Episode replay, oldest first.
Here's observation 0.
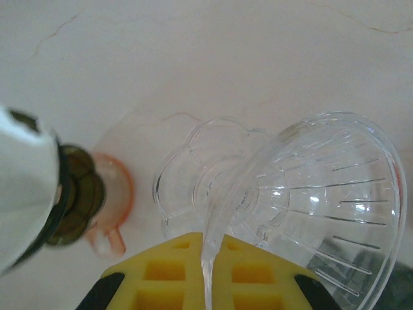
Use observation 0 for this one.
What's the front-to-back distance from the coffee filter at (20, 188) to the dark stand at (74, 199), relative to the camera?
7.9 cm behind.
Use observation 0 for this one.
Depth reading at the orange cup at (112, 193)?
Approximately 31.1 cm.
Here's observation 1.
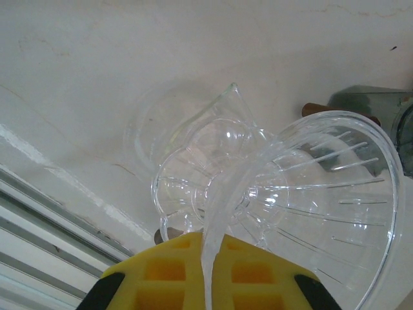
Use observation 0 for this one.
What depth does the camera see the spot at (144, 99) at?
The camera is 33.7 cm from the spot at (144, 99).
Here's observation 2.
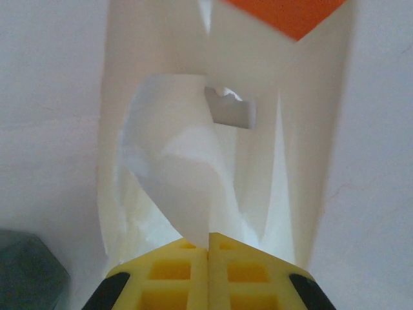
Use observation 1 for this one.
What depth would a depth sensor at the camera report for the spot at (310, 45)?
It's 29.3 cm away.
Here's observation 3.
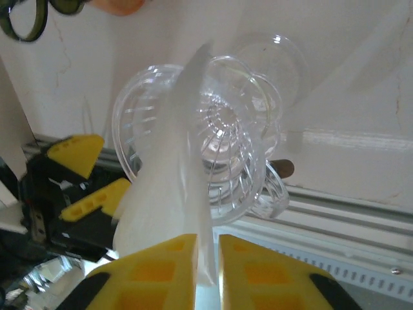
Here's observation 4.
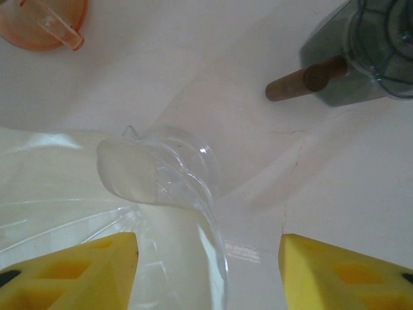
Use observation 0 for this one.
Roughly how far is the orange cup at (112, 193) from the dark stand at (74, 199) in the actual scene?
Just about 9.0 cm.
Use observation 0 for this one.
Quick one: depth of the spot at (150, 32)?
Approximately 35.4 cm.
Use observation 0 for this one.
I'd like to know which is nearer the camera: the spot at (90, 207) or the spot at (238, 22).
Going with the spot at (90, 207).
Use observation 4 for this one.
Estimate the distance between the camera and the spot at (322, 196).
27.5 cm, roughly.
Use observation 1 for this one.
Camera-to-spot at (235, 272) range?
Close to 7.0 cm.
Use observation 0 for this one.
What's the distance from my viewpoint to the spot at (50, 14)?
The spot at (50, 14) sits about 36.0 cm away.
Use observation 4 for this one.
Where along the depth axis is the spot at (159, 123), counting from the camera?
Roughly 27.0 cm.
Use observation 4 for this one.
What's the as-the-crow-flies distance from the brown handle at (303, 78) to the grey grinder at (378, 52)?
They're about 4.9 cm apart.
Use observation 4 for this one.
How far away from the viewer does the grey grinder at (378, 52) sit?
Depth: 16.5 cm.
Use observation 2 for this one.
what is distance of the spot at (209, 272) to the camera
About 6.3 cm from the camera.
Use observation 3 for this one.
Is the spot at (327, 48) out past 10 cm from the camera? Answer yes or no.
yes
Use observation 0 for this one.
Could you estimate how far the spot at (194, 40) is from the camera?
Estimated at 35.1 cm.
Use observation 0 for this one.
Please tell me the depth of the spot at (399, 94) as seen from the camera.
The spot at (399, 94) sits about 33.5 cm away.
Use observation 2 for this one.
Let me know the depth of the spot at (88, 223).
Looks like 16.9 cm.
